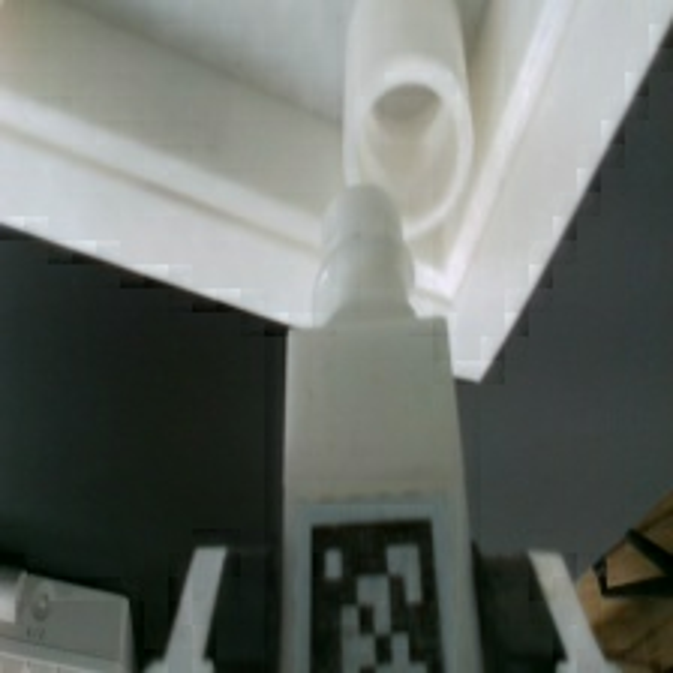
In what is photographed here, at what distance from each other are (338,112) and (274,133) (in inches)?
0.80

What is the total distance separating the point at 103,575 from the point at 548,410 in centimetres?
28.8

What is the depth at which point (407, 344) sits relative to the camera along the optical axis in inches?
3.18

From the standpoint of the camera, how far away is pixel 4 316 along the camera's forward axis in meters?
0.20

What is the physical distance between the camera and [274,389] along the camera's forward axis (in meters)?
0.22

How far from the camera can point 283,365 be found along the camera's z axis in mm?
210

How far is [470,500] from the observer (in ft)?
0.85

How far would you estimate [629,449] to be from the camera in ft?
0.76

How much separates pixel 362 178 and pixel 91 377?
0.510ft

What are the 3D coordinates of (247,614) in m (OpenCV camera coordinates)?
(-0.014, 0.024, 0.072)

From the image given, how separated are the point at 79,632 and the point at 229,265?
27.2 cm

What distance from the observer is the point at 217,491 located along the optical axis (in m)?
0.27

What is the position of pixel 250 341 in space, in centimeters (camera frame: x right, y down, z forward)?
(-3.9, 0.2, 20.3)

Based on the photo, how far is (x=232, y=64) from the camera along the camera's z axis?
0.14 metres

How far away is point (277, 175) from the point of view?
134mm

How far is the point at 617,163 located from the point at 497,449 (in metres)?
0.10

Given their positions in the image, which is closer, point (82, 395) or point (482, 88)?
point (482, 88)

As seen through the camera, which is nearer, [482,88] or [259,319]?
[482,88]

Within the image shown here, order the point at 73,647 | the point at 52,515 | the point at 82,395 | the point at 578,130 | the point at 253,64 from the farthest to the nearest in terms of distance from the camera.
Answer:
the point at 73,647
the point at 52,515
the point at 82,395
the point at 253,64
the point at 578,130

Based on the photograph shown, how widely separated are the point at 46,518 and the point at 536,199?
0.29 m

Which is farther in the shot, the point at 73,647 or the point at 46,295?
the point at 73,647

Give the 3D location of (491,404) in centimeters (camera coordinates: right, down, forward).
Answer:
(6.9, 1.9, 21.8)

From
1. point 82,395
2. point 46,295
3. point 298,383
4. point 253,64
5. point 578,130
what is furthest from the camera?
point 82,395
